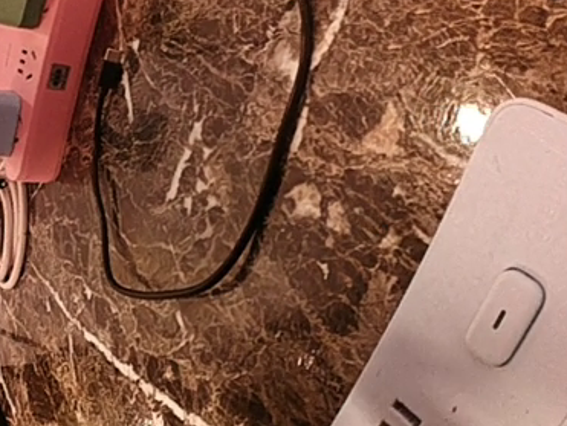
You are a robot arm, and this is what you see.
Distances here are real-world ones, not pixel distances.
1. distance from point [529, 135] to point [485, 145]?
0.4 in
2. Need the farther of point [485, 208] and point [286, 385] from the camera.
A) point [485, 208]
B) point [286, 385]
B
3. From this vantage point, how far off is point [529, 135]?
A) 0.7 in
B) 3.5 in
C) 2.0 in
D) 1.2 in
B
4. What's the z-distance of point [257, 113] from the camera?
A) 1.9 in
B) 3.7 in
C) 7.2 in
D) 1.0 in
C
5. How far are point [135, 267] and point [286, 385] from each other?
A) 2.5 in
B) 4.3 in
B
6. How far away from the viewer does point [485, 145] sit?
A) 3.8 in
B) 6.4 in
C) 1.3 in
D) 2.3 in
A
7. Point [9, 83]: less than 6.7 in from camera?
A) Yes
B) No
B
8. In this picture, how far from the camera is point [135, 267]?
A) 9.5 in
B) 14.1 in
A
